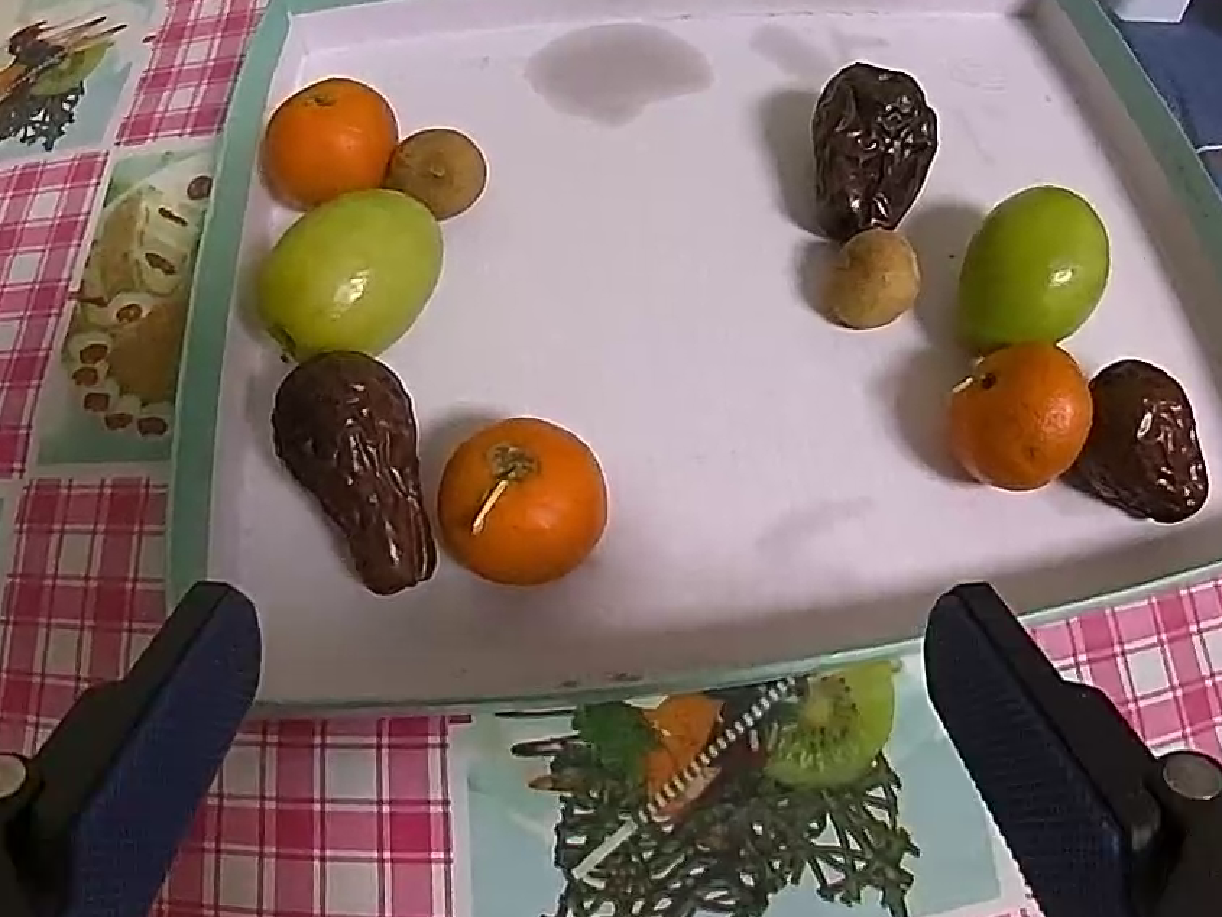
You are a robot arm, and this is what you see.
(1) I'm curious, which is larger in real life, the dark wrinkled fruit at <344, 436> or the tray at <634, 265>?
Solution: the tray
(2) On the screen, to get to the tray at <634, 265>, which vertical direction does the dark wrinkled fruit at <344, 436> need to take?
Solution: up
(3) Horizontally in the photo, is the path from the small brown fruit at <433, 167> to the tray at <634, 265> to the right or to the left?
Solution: right
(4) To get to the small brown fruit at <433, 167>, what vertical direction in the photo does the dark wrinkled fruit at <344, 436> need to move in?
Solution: up
